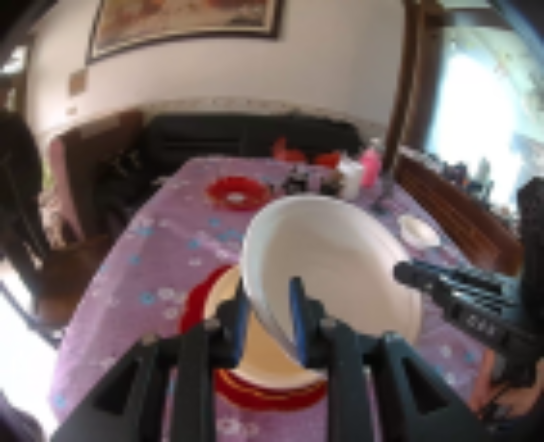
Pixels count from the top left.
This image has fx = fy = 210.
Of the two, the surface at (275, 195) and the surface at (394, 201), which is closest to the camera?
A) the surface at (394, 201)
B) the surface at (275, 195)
B)
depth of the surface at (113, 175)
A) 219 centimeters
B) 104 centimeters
B)
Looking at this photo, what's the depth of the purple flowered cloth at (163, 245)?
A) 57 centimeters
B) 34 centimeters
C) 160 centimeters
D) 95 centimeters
B)
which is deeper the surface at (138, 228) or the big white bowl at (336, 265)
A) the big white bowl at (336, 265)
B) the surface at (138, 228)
B)
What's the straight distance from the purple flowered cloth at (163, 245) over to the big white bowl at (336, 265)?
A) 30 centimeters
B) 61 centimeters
A)
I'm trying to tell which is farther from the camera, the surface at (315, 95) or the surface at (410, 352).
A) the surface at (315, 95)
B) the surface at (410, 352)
A)
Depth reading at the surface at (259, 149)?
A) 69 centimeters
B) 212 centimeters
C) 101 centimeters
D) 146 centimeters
D)
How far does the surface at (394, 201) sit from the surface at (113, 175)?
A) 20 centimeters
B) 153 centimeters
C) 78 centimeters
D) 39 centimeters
B)
